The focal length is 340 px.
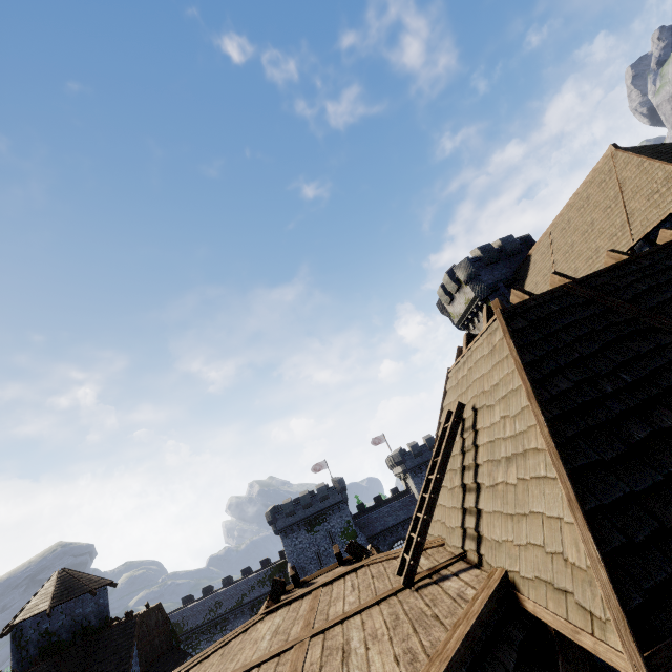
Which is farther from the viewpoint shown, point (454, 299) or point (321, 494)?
point (321, 494)

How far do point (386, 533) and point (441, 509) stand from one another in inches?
1918

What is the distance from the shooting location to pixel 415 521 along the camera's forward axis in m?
5.93

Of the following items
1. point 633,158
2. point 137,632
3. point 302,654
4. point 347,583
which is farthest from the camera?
point 137,632

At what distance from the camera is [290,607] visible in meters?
7.20

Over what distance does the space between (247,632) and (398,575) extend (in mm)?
3673

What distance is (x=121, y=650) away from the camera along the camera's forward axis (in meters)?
21.9

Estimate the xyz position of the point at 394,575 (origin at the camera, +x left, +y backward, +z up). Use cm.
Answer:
(-105, -605, -432)

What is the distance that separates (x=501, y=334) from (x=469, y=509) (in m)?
2.90

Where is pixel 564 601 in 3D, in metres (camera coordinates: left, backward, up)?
(-2.01, -2.96, -2.33)

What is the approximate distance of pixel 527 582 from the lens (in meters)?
3.56

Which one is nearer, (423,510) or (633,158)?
(423,510)

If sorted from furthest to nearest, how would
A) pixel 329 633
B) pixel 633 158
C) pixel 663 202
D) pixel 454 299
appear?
1. pixel 454 299
2. pixel 633 158
3. pixel 663 202
4. pixel 329 633

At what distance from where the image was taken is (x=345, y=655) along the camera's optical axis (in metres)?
3.93

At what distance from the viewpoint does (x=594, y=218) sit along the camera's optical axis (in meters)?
18.4

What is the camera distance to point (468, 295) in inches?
1155

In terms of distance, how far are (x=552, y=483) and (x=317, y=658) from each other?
3.61m

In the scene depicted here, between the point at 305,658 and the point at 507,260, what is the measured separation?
30.6 m

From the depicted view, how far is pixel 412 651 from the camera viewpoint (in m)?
3.38

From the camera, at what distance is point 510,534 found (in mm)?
4023

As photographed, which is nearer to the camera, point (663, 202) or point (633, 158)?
point (663, 202)

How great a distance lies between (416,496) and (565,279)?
5030 cm

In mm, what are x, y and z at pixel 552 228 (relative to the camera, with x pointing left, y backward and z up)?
(-14762, -22875, 7327)
